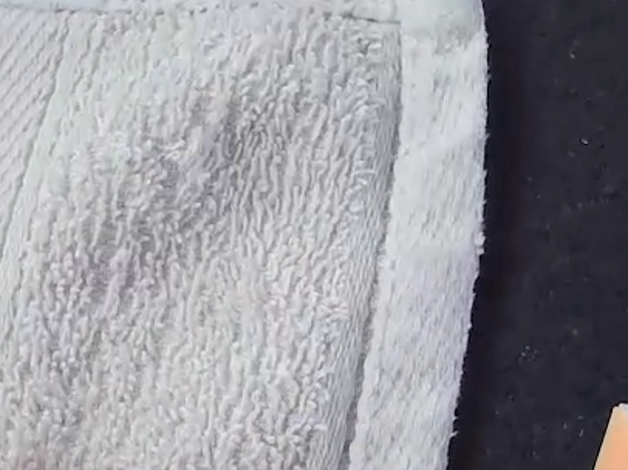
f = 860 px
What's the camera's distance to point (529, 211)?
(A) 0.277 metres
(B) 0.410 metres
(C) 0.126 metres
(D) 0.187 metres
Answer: C
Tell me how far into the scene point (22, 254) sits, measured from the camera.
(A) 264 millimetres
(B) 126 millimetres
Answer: B
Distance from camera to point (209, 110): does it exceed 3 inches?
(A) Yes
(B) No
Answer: A
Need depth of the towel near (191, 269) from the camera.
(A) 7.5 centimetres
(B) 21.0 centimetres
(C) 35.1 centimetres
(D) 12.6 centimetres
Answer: D
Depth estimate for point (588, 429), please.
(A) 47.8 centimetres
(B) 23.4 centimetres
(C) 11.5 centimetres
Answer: C
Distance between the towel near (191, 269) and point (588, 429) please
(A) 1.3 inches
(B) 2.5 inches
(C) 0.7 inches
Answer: B
